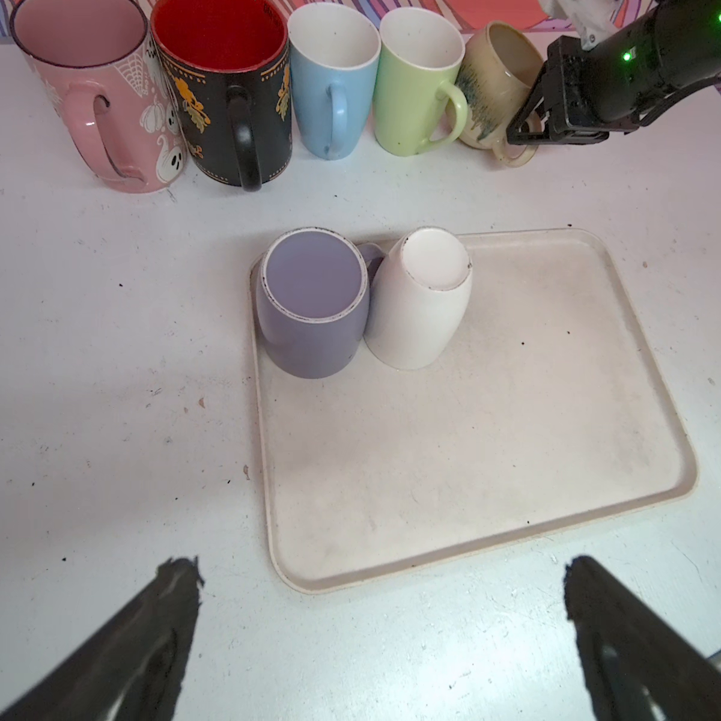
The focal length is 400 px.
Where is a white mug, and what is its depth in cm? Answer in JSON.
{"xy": [422, 286], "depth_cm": 27.5}
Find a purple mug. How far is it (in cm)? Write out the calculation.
Position in the image: (313, 274)
Edge pixels: (292, 374), (329, 230)
Apparent span = sqrt((329 - 292)^2 + (374 - 230)^2) = 149 px
Actual span ≈ 11.0 cm
Depth = focal length * actual span / apparent span = 400 * 11.0 / 149 = 29.5 cm
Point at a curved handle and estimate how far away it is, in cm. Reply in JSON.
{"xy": [337, 94], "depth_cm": 34.0}
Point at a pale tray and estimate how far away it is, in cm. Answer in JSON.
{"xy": [526, 439], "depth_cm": 35.7}
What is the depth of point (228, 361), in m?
0.338
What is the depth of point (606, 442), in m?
0.369
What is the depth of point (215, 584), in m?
0.281
